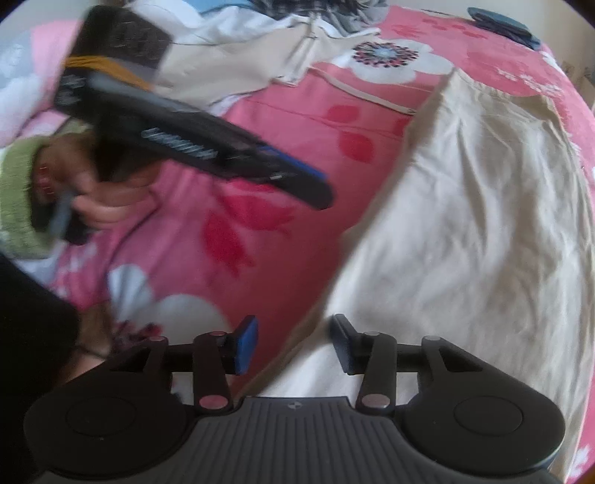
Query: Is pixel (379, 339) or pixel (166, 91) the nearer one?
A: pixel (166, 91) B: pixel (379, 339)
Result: B
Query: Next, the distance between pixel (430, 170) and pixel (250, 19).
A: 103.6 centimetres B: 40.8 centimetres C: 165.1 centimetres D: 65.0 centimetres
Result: B
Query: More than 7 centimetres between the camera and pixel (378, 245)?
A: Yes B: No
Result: A
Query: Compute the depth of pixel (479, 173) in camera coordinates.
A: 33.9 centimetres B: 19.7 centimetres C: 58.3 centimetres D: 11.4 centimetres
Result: B
